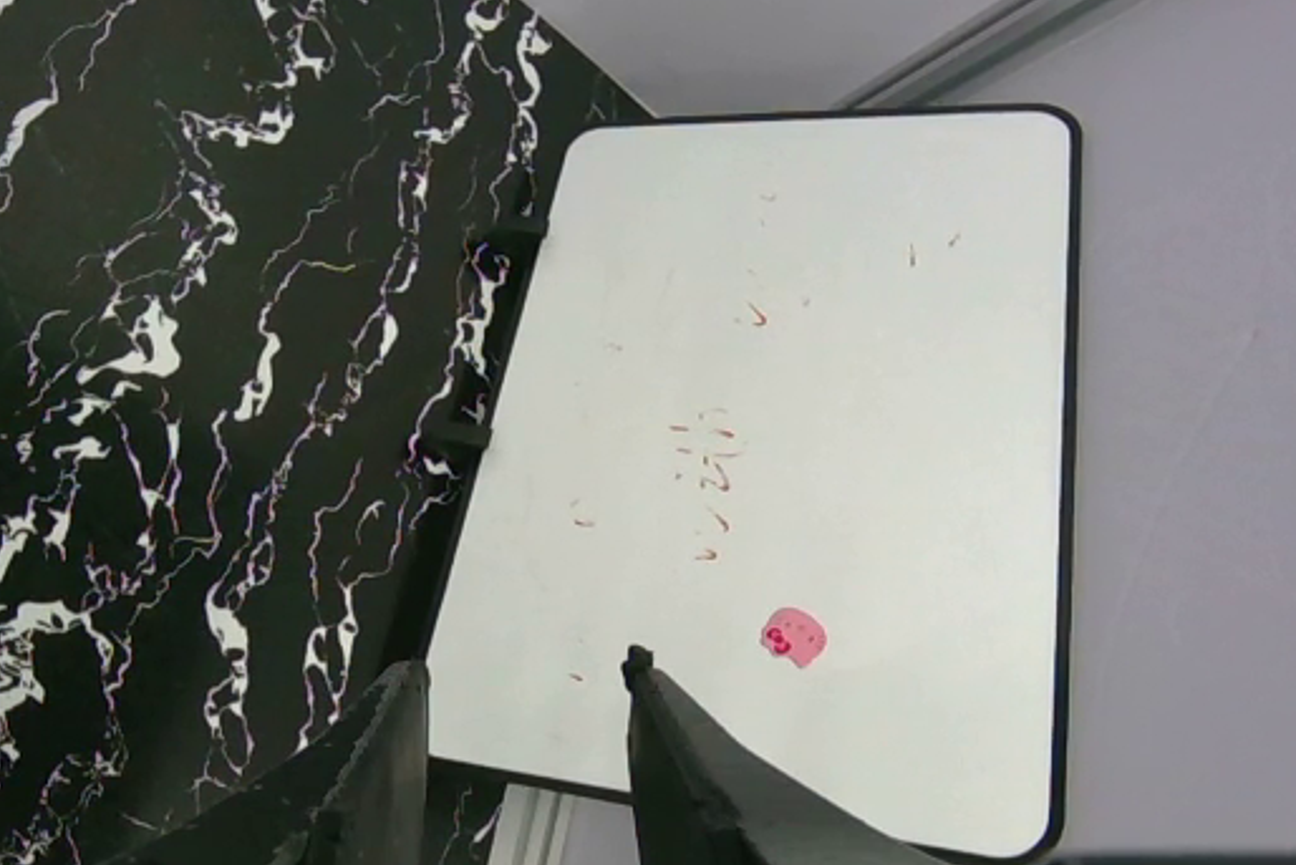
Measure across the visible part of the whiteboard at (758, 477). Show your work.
Real span ≈ 29.0 cm
Opposite edges: (479, 471), (1066, 485)
Apparent span = √((1066 − 479)² + (485 − 471)²) = 587 px
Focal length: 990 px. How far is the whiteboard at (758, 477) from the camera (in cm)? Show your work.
Depth = focal length × real span / apparent span = 990 × 29.0 / 587 = 48.9 cm
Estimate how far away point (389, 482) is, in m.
0.538
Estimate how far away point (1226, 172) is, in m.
0.461
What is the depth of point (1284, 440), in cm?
40.0
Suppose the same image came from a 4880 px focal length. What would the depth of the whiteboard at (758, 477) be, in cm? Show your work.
Depth = focal length × real span / apparent span = 4880 × 29.0 / 587 = 241.1 cm
